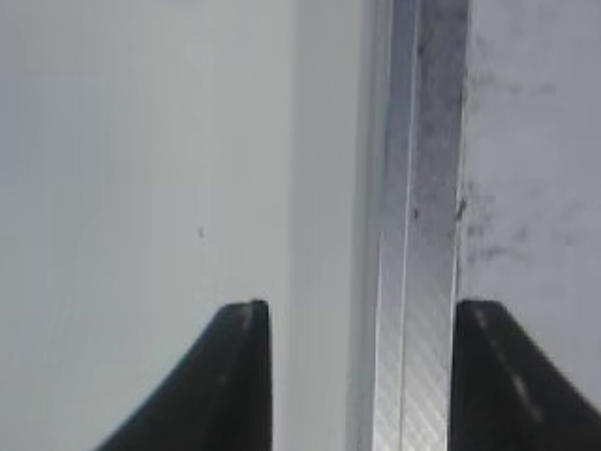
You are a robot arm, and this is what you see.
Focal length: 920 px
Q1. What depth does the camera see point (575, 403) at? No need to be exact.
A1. Roughly 92 mm

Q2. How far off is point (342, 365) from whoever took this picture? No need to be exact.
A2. Roughly 195 mm

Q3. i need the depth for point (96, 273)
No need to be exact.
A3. Roughly 186 mm

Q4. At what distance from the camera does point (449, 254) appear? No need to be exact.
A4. Roughly 190 mm

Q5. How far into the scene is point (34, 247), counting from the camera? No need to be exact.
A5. Roughly 184 mm

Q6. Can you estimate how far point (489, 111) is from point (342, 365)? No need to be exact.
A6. Roughly 60 mm

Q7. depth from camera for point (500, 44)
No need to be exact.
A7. Roughly 180 mm

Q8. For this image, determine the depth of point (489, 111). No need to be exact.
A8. Roughly 183 mm

